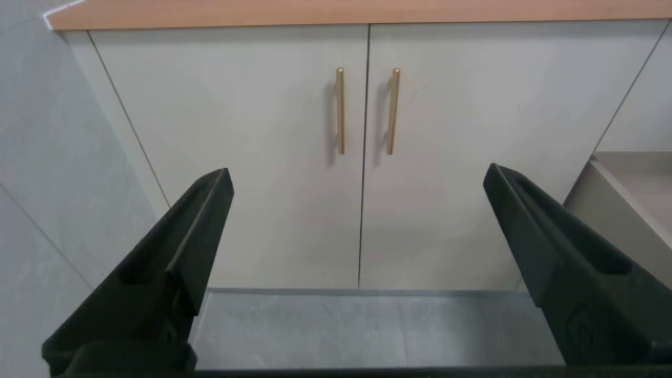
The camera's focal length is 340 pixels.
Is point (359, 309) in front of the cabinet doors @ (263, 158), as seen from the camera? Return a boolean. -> False
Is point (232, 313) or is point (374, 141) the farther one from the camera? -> Point (232, 313)
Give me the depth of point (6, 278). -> About 42 centimeters
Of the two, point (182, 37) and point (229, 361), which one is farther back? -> Point (229, 361)
